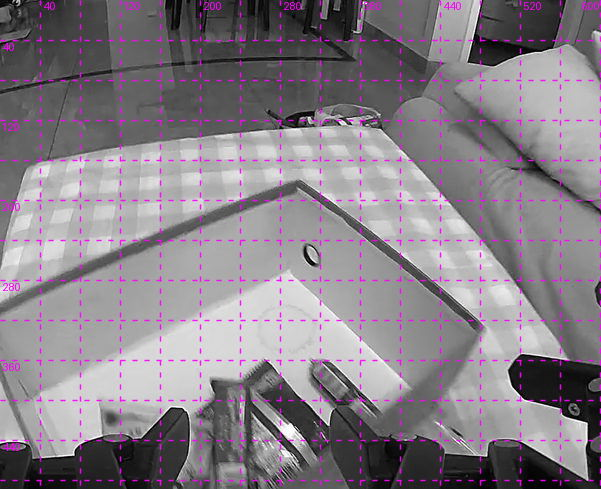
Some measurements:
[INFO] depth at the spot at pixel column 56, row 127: 157 cm
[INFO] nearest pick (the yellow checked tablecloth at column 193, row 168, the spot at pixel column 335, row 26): The yellow checked tablecloth at column 193, row 168
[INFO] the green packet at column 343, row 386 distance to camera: 36 cm
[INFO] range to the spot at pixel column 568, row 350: 59 cm
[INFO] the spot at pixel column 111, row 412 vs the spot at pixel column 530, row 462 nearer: The spot at pixel column 530, row 462
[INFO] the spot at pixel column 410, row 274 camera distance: 36 cm
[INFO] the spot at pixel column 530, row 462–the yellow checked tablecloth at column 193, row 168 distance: 59 cm
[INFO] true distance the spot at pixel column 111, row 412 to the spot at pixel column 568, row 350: 60 cm
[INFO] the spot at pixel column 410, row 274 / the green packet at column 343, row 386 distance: 10 cm
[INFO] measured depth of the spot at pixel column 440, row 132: 90 cm
